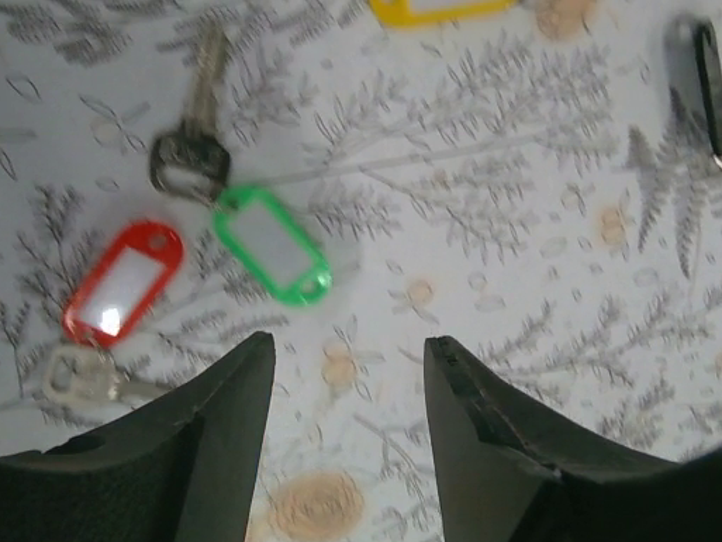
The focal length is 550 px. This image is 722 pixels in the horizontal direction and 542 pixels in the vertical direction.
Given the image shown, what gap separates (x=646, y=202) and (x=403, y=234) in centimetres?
9.6

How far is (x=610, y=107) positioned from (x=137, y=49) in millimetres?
155

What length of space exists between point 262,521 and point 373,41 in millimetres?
187

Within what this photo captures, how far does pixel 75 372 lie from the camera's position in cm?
18.5

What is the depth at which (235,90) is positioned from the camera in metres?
0.17

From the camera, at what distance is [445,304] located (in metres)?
0.20

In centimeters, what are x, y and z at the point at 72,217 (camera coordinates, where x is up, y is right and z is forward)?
(1.7, -8.9, 16.9)

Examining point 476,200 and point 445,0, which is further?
point 476,200

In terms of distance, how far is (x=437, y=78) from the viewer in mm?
176

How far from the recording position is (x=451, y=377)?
4.27 inches

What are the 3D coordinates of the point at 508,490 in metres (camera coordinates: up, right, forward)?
(-0.025, 0.017, 0.061)

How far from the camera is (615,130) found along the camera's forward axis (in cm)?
19.4

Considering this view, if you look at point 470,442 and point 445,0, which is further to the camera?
point 445,0

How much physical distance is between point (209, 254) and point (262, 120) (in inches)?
1.84

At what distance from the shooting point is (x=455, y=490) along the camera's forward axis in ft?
0.31

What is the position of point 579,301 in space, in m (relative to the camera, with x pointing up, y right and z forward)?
(-0.012, 0.086, 0.216)

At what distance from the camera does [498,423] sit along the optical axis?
86mm

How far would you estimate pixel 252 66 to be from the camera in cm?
16.4

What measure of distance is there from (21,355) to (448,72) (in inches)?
6.63

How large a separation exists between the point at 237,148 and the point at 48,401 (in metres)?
0.11

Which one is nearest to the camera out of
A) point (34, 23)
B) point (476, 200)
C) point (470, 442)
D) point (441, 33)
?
point (470, 442)

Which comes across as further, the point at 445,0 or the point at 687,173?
the point at 687,173

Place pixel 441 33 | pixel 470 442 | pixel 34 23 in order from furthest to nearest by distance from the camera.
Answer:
pixel 441 33 → pixel 34 23 → pixel 470 442
